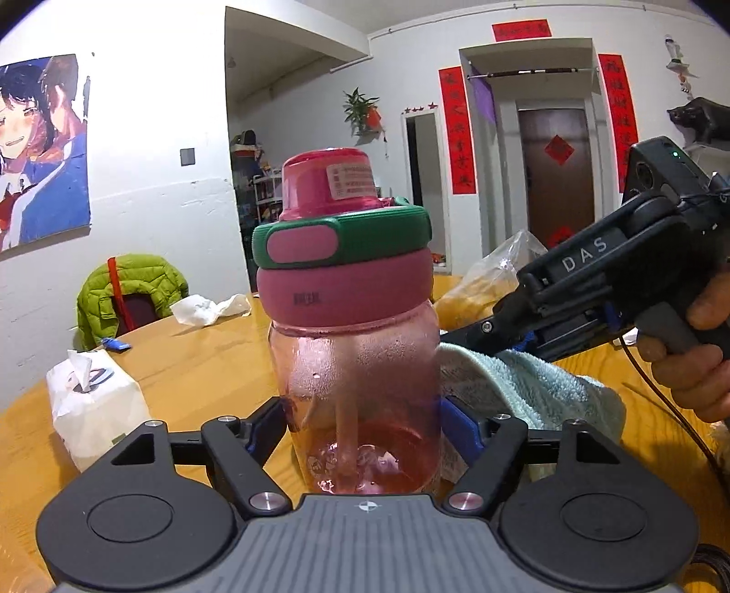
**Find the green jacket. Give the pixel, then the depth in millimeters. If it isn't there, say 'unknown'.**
(149,272), 1466 millimetres

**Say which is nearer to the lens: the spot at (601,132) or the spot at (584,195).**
the spot at (601,132)

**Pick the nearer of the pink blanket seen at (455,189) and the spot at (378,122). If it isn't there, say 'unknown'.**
unknown

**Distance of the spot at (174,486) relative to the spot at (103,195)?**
2079 millimetres

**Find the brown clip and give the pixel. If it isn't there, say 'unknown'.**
unknown

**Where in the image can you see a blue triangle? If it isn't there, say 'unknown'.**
unknown

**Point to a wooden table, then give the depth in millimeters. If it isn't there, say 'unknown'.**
(196,361), 516 millimetres

